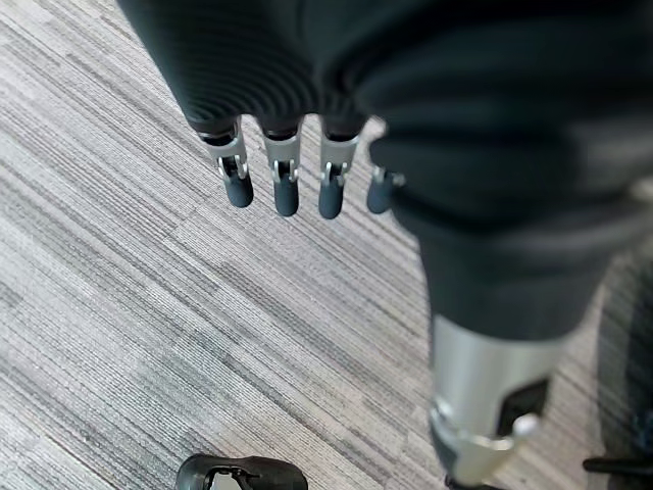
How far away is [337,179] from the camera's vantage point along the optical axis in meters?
0.145

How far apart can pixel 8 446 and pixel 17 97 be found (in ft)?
1.837

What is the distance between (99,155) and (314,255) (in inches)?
16.04

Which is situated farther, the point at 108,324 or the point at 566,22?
the point at 108,324

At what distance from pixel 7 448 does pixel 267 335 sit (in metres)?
0.359

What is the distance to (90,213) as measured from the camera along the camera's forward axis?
513 mm

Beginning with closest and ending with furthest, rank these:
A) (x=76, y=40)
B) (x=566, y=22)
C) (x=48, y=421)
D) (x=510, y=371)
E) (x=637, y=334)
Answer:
(x=566, y=22), (x=510, y=371), (x=48, y=421), (x=76, y=40), (x=637, y=334)

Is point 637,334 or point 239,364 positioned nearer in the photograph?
point 239,364

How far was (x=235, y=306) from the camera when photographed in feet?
1.732

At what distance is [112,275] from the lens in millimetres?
496

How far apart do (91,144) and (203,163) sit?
183 mm

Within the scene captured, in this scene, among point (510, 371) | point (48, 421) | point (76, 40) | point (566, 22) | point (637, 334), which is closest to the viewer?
point (566, 22)

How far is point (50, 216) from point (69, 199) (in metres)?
0.038

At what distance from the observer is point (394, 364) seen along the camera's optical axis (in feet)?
1.865

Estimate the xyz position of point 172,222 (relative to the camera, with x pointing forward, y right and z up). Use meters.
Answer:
(0.543, -0.273, 0.074)

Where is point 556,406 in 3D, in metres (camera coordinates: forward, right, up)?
(0.634, 0.448, -0.282)

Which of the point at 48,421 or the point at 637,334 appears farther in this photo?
the point at 637,334

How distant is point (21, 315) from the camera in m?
0.450

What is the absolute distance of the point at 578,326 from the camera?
64 millimetres

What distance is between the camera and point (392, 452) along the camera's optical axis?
523 mm

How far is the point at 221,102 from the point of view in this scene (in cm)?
7.1

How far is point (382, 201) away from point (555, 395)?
0.740 meters

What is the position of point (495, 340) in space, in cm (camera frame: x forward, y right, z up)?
(6.1, 3.1, -1.4)
